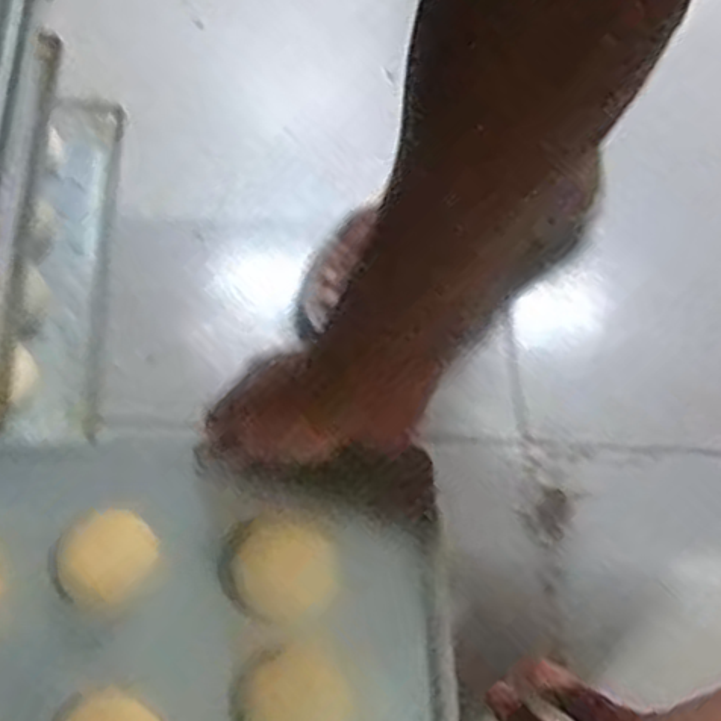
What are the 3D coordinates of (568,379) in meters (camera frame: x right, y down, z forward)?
(0.209, 0.016, 1.119)

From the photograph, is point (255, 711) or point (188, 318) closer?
point (255, 711)

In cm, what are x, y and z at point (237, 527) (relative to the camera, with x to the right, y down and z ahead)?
(-6.4, 8.4, 52.4)

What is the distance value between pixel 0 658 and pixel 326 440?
199 millimetres

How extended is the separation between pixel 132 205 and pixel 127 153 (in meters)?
0.04

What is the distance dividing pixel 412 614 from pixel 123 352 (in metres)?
0.29

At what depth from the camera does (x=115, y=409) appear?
2.235 feet

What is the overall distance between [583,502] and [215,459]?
0.31 metres

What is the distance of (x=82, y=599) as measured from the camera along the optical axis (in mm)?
500

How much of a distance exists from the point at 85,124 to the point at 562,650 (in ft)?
1.64

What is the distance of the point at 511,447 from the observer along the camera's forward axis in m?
0.73

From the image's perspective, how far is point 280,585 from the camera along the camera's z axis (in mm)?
515

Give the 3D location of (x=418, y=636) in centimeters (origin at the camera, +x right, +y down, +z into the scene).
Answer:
(2.5, 13.1, 51.7)

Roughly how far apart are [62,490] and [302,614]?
0.512 ft

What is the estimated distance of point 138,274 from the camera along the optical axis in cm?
74.6

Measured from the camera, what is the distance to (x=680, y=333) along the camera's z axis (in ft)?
3.64

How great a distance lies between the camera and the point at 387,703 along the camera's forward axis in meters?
0.50

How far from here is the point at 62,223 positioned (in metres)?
0.73

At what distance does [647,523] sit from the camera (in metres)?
0.75
